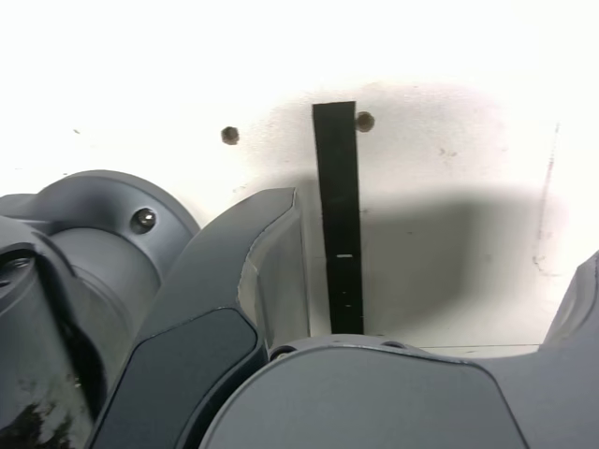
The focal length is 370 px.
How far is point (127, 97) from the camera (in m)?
0.173
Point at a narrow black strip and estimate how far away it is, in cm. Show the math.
Position in the image: (337, 205)
Edge pixels: (322, 218), (360, 217)
Apparent size = sqrt((360 - 322)^2 + (218 - 217)^2) = 38 px
Real size ≈ 2.0 cm
Depth = focal length * real size / apparent size = 370 * 2.0 / 38 = 19.5 cm
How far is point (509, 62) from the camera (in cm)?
15.6
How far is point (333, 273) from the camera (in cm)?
20.8
